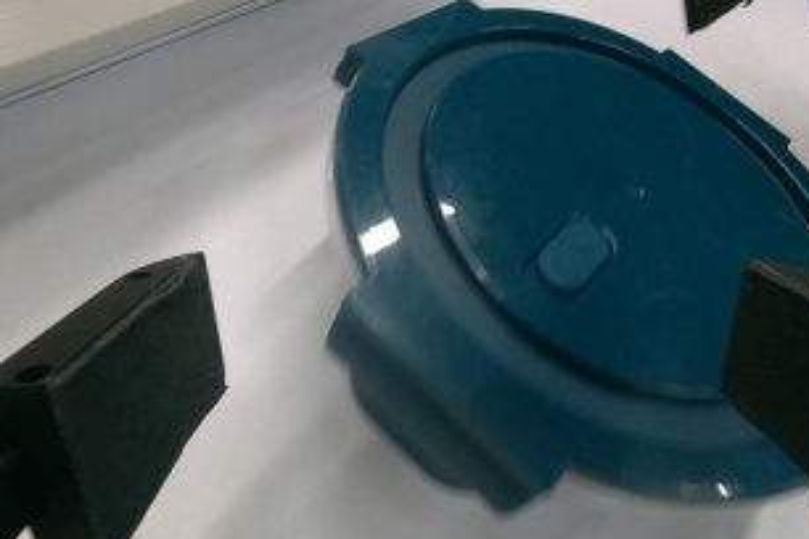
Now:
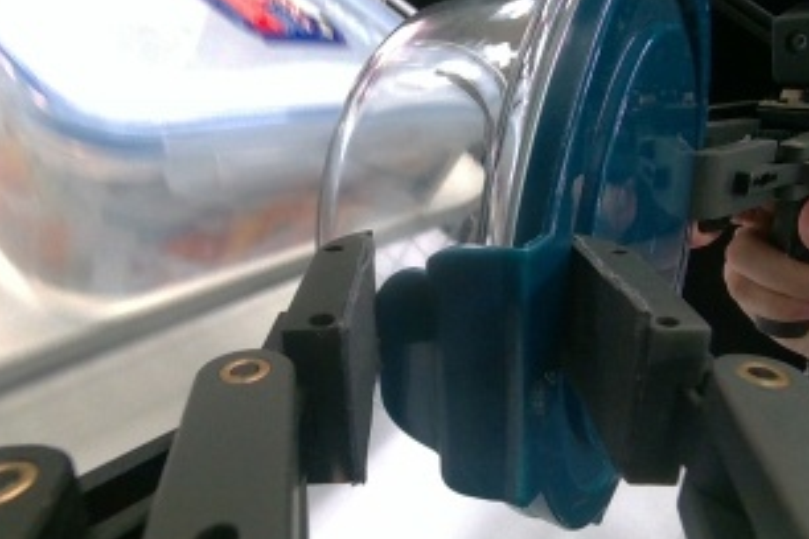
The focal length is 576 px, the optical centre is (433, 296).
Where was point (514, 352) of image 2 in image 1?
moved
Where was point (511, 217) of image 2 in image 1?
moved
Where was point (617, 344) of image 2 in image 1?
on the gripper
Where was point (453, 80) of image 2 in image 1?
out of view
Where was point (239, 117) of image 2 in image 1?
out of view
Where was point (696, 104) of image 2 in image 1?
moved
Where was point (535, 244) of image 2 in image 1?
moved
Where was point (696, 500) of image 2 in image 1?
on the gripper
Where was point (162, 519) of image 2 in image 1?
on the gripper
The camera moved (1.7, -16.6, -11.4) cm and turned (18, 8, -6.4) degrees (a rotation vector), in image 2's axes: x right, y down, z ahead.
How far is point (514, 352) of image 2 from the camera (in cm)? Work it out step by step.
In image 1: it moved, so can't triangulate
Depth by eye ≈ 10.4 cm
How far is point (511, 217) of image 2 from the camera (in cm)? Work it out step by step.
In image 1: it moved, so can't triangulate
Depth by eye ≈ 10.8 cm
